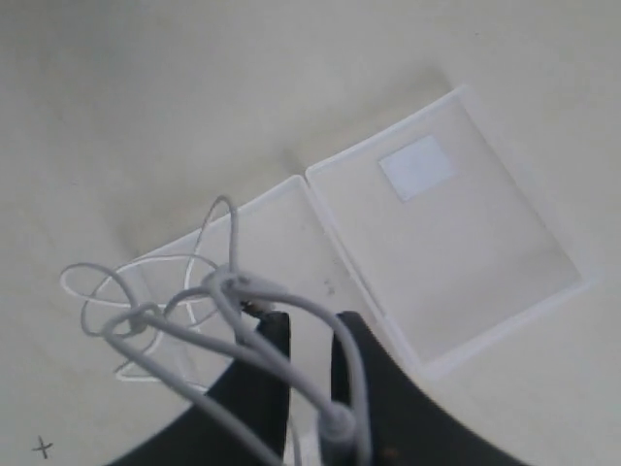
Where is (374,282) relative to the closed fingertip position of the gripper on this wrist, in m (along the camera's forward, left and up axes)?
(0.119, -0.033, -0.002)

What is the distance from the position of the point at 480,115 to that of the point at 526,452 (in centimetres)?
16.7

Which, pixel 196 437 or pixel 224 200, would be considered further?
pixel 224 200

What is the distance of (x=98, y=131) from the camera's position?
267mm

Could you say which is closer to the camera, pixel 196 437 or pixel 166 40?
pixel 196 437

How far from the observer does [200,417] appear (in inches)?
2.85

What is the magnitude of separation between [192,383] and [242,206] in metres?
0.090

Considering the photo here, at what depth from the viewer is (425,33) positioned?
0.273 metres

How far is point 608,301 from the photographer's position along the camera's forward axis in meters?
0.234

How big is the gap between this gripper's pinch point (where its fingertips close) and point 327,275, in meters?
0.121

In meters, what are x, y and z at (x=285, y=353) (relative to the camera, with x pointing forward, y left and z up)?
(0.100, 0.005, -0.029)

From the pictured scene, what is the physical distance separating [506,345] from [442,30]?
0.173 m

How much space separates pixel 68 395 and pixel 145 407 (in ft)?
0.126

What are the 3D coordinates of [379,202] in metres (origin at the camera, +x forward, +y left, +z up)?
(0.248, -0.037, 0.006)

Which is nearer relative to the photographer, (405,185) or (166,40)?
(405,185)

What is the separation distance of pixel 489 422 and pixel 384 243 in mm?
95

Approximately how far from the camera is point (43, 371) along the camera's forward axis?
237mm

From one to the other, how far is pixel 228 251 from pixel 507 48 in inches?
7.48

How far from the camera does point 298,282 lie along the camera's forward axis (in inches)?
9.46

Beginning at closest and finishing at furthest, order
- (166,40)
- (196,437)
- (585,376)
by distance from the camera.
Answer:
(196,437) < (585,376) < (166,40)

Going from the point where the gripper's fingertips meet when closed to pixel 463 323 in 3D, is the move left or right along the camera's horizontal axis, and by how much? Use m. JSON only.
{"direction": "right", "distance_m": 0.075}

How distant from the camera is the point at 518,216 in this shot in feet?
0.799

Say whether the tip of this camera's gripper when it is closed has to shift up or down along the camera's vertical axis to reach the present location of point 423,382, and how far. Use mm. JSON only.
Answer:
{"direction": "down", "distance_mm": 48}

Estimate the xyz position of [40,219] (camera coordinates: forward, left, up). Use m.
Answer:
(0.256, 0.142, -0.003)

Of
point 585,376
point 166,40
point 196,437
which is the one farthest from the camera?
point 166,40

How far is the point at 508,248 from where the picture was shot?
0.240 metres

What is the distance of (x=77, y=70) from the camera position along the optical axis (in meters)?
0.277
